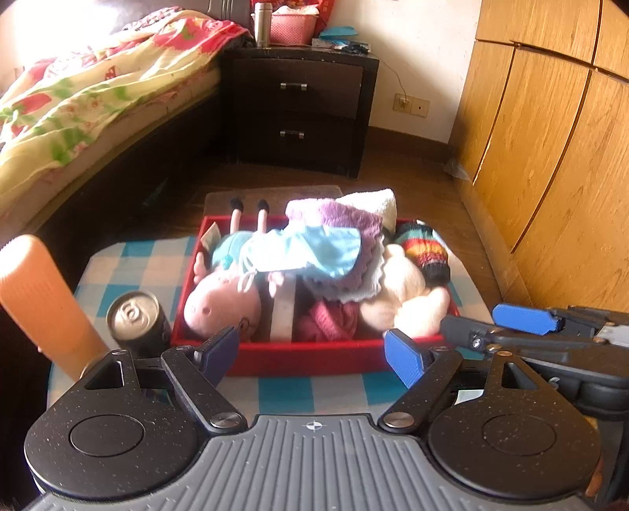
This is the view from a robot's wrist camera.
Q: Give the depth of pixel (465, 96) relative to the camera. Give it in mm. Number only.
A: 1027
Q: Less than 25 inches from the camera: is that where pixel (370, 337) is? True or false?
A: True
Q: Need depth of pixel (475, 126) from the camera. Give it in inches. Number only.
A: 37.6
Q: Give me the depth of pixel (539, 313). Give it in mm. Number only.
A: 160
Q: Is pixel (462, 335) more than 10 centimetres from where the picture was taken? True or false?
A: True
